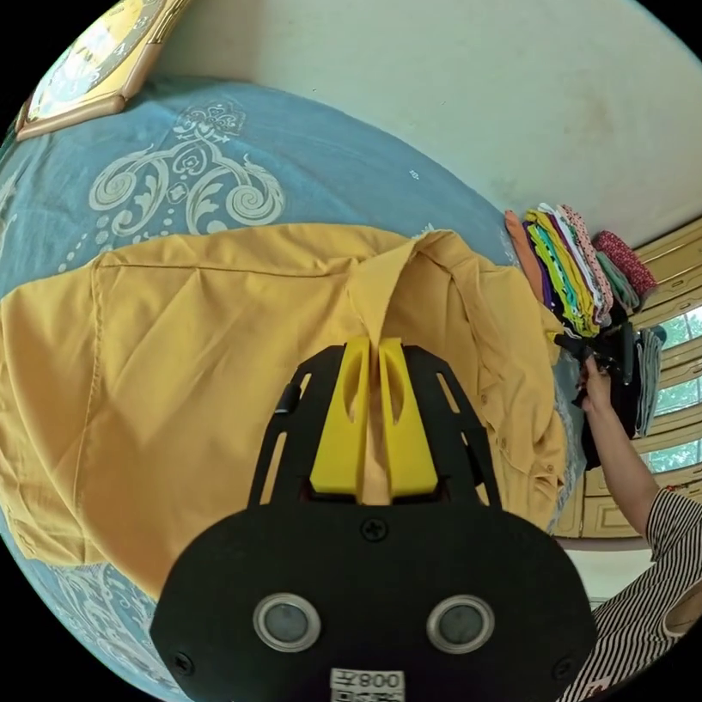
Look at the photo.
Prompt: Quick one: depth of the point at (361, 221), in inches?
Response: 12.3 in

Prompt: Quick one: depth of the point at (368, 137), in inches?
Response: 15.1 in

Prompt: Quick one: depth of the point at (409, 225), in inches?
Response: 14.3 in

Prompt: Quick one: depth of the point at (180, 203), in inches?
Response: 7.9 in

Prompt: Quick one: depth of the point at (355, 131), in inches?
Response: 14.7 in

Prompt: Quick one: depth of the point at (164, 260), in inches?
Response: 7.0 in

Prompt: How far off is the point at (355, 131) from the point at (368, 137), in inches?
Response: 1.2 in

